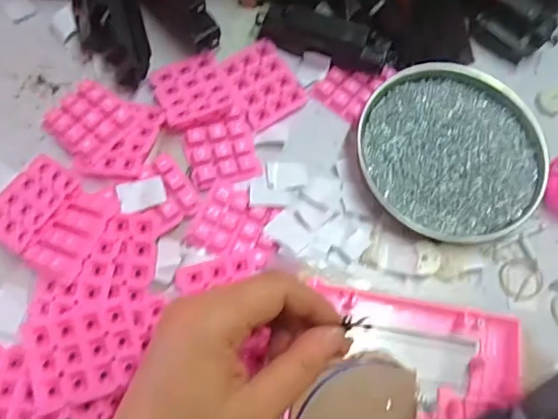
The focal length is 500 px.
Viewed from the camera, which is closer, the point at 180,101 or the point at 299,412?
the point at 299,412

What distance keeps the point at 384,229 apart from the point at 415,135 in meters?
0.080

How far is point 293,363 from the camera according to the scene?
0.754ft

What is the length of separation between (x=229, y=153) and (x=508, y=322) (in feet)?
0.697

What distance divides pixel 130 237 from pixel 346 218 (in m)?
0.143

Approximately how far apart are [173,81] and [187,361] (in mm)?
221

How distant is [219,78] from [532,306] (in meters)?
0.275

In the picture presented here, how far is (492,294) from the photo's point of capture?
341mm

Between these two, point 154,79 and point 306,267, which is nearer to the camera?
point 306,267

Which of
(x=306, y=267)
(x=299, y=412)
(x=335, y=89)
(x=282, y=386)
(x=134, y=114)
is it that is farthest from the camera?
(x=335, y=89)

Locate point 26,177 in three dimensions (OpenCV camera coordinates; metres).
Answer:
(-0.168, -0.021, 0.336)

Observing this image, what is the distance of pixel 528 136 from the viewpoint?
1.189ft

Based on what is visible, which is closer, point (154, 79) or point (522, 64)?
point (154, 79)

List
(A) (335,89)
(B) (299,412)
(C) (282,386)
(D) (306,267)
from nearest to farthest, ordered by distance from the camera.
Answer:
(C) (282,386)
(B) (299,412)
(D) (306,267)
(A) (335,89)

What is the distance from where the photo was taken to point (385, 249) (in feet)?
1.126

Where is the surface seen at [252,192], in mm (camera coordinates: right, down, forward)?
(-18, -12, 345)

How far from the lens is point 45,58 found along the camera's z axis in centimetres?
37.9

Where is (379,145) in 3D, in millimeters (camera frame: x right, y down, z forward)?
(75, -48, 367)

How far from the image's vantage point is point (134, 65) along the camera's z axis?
34.9cm

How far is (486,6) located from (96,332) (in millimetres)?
373

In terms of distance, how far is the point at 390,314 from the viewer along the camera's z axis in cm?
30.1

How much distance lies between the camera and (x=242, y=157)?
35.4 centimetres

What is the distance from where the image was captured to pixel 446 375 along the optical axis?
0.293m
